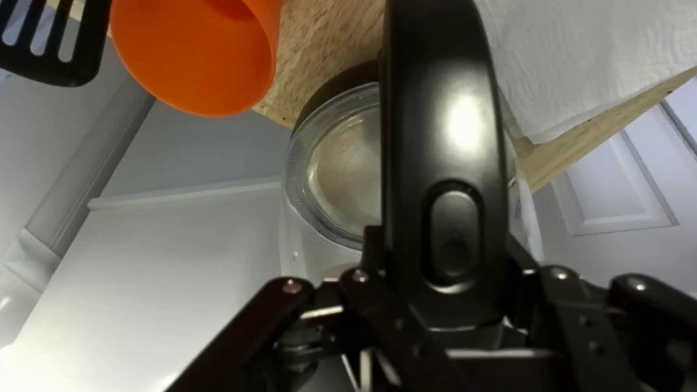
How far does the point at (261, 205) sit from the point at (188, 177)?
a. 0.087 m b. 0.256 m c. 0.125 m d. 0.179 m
c. 0.125 m
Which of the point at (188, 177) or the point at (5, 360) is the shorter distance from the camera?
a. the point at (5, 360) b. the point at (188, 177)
a. the point at (5, 360)
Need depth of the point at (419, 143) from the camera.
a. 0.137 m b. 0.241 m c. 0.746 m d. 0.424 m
a. 0.137 m
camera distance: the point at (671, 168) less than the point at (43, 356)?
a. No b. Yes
a. No
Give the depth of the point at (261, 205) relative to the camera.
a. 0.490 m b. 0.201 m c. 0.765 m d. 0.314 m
a. 0.490 m
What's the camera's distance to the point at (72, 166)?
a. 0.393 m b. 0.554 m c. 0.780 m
b. 0.554 m
